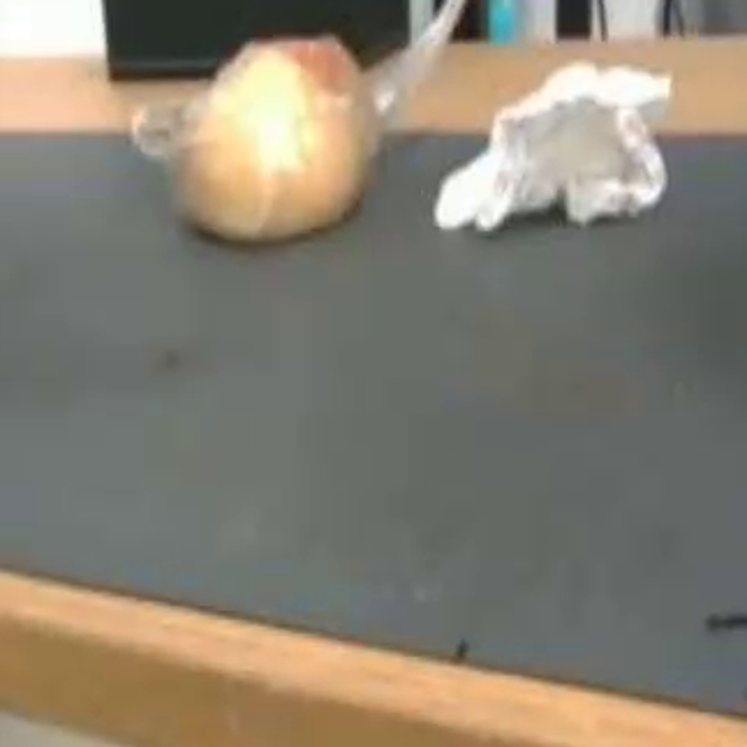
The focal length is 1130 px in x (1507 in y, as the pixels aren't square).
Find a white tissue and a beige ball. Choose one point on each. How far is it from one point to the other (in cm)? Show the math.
White tissue: at (574, 142), depth ≈ 45.5 cm
Beige ball: at (280, 142), depth ≈ 46.7 cm
Difference across the image ≈ 11.9 cm
Depth difference = 46.7 − 45.5 = 1.2 cm
Distance = √(difference across the image² + depth difference²) = √(11.9² + 1.2²) = 12.0 cm
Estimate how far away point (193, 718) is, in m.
0.264
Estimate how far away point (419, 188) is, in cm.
52.4
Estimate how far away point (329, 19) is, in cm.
82.8
